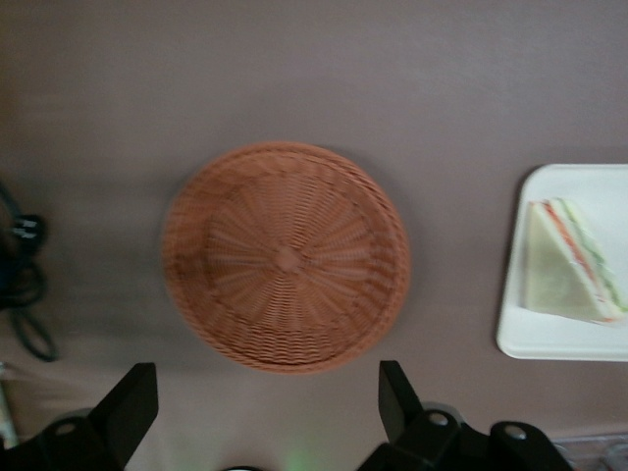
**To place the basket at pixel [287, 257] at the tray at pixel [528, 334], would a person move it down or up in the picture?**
Down

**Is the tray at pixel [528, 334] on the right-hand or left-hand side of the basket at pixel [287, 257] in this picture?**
Right

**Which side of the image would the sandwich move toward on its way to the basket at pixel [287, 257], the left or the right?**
Left

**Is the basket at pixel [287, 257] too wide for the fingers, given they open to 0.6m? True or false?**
False

